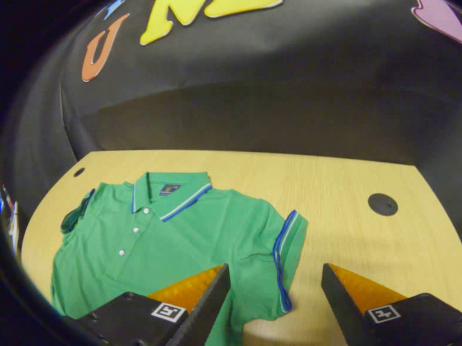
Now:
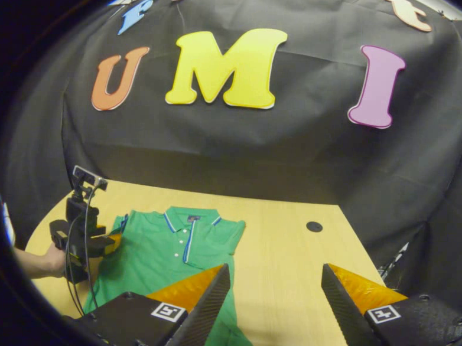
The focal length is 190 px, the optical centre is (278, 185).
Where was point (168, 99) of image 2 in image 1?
[143, 41]
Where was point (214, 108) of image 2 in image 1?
[196, 28]
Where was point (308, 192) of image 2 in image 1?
[369, 142]
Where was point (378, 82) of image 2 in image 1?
out of view
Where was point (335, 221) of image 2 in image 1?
[416, 194]
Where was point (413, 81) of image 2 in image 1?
out of view
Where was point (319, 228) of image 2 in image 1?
[392, 208]
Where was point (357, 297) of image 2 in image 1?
on the gripper
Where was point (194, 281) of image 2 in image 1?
on the gripper
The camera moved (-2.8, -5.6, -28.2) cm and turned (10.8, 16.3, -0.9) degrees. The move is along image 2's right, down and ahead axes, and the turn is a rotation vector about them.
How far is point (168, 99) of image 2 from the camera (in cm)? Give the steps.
Match in image 1: (143, 41)
Lens distortion: too large to triangulate
Depth by eye ≈ 46.7 cm
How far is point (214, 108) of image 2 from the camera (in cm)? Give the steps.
Match in image 1: (196, 28)
Lens distortion: too large to triangulate
Depth by eye ≈ 49.2 cm
